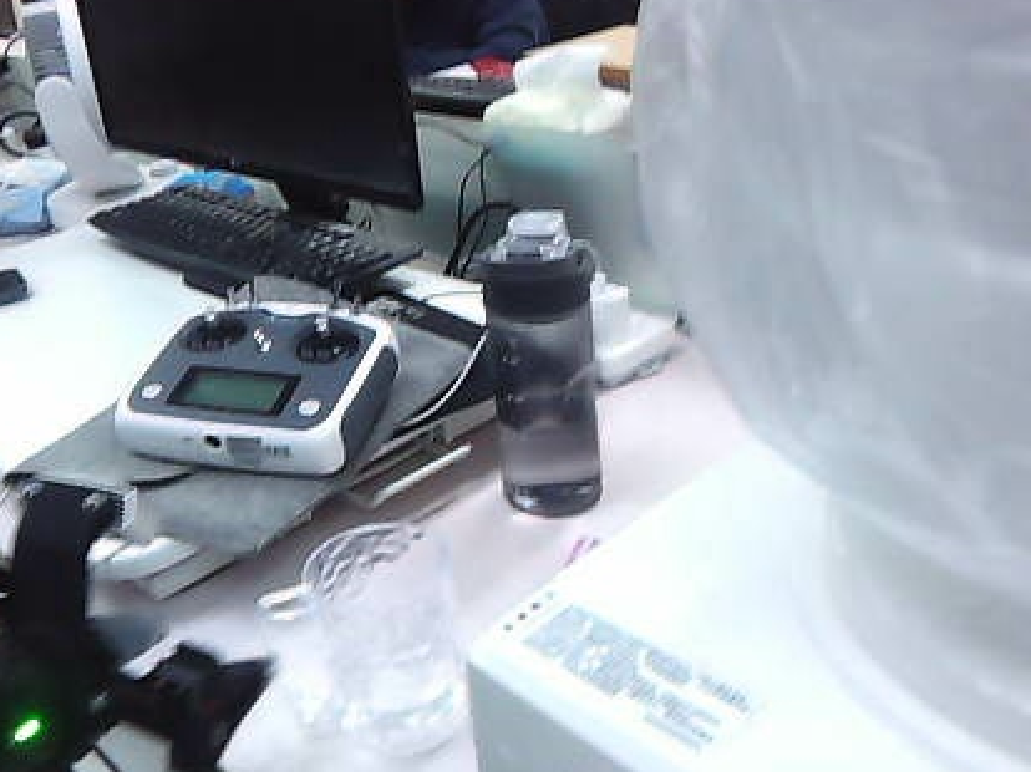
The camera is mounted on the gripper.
How wide must the gripper open to fit around the white remote controller @ (255, 392)? Use a full sentence.
=> Side to side, the width of the white remote controller @ (255, 392) is about 6.6in.
Compute the depth of the mug @ (379, 631) in camera coordinates. Use a full sentence.
=> Measured from the camera, the mug @ (379, 631) is 26.7in away.
